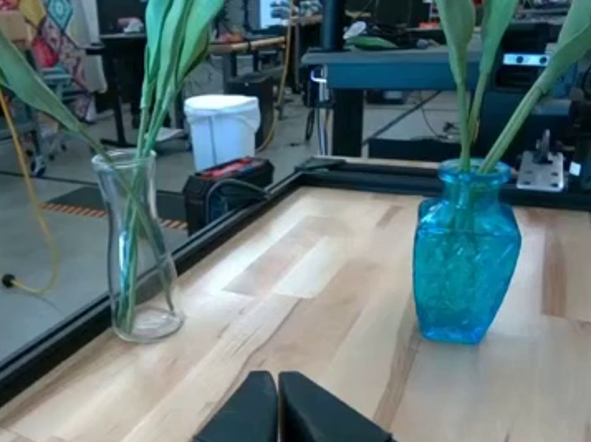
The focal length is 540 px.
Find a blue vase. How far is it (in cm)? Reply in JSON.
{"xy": [467, 235], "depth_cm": 35.8}
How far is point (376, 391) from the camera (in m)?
0.355
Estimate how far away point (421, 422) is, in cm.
32.5
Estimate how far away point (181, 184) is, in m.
3.586
